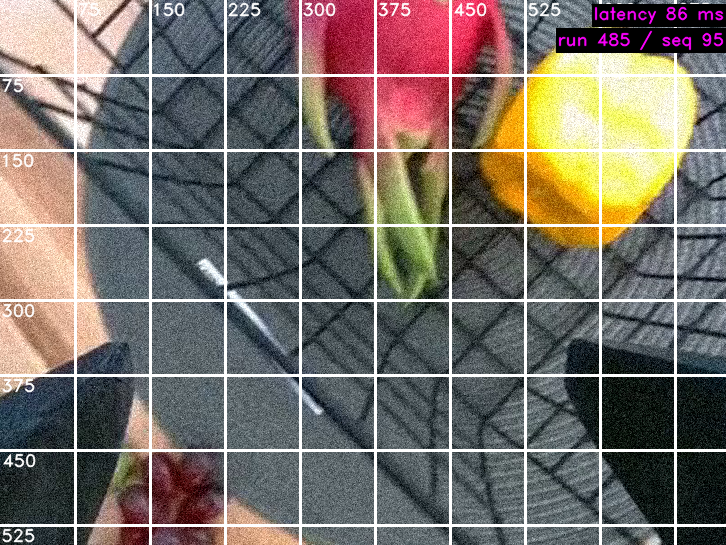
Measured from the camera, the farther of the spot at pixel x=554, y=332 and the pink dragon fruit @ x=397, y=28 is the spot at pixel x=554, y=332.
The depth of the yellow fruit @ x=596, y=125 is 23.6 cm.
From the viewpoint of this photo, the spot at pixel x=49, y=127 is 17.2 cm away.
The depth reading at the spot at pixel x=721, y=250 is 30.5 cm.
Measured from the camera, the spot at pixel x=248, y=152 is 30.4 cm away.
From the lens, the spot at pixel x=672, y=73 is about 24.7 cm away.
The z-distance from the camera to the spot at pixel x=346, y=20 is 23.0 cm.
